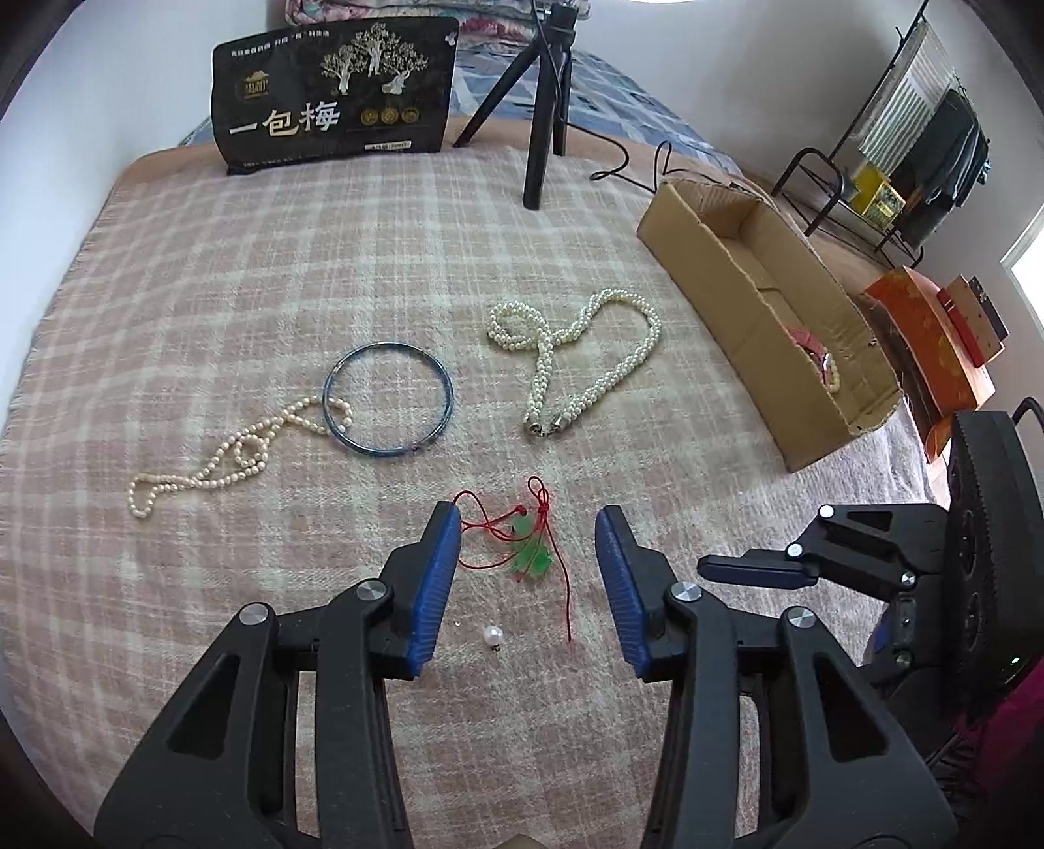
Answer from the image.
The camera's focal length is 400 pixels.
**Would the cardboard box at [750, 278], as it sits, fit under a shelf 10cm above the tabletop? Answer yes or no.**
Yes.

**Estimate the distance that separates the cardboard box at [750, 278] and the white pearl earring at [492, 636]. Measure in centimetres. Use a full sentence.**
The estimated distance from the white pearl earring at [492, 636] to the cardboard box at [750, 278] is 26.5cm.

